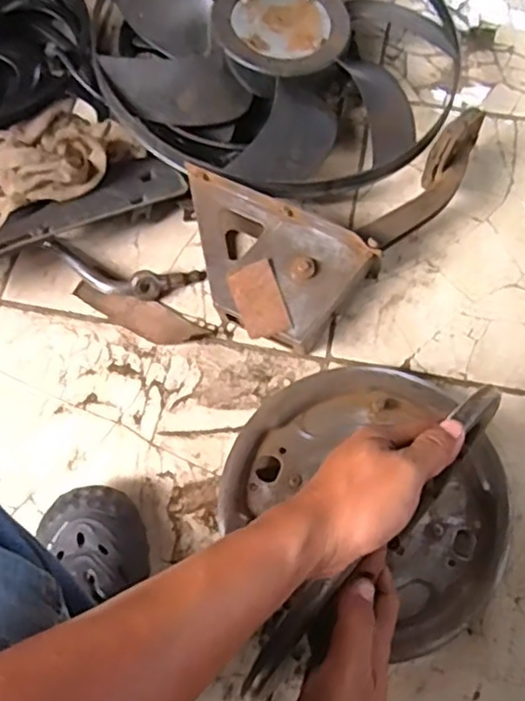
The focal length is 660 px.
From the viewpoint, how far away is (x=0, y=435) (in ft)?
2.444

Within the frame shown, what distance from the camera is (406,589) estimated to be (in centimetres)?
65.5

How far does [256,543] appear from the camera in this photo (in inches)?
13.07

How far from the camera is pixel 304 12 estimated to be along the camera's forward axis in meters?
0.827

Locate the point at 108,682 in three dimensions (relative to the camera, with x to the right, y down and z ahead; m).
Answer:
(-0.064, 0.138, 0.274)

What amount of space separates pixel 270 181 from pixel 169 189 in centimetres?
13.3

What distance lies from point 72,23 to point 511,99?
587 millimetres

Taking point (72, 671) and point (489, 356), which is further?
point (489, 356)

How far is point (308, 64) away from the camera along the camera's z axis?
31.57 inches

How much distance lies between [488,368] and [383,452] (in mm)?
437

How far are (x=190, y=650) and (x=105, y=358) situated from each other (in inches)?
20.46

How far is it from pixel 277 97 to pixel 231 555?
60.1 centimetres

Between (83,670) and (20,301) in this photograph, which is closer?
(83,670)

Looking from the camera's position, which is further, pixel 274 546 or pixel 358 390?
pixel 358 390

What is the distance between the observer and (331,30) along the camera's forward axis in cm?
82.2

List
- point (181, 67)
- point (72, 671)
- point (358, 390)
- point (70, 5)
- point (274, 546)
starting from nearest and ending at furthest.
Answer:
point (72, 671)
point (274, 546)
point (358, 390)
point (181, 67)
point (70, 5)

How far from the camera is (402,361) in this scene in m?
0.772

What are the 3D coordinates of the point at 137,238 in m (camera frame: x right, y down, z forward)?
(-0.152, -0.137, 0.831)

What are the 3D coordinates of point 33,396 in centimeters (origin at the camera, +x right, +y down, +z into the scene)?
(-25.9, 5.3, 76.1)

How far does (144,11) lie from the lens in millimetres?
844

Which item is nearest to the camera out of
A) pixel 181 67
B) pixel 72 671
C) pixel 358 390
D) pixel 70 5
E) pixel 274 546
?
pixel 72 671

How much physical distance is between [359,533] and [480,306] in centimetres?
50.8

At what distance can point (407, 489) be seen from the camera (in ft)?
1.180
